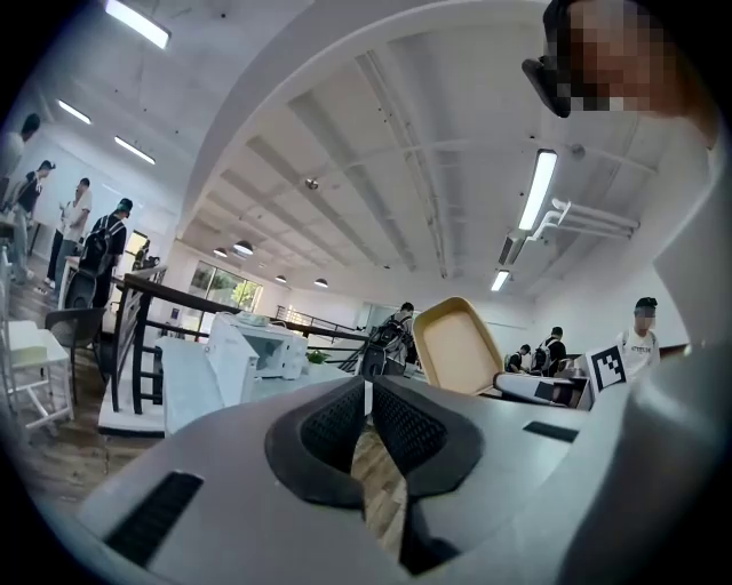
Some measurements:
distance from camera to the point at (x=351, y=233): 513 cm
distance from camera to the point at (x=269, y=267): 710 cm
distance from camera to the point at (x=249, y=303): 655 cm
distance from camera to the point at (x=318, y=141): 205 cm
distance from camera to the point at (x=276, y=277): 701 cm
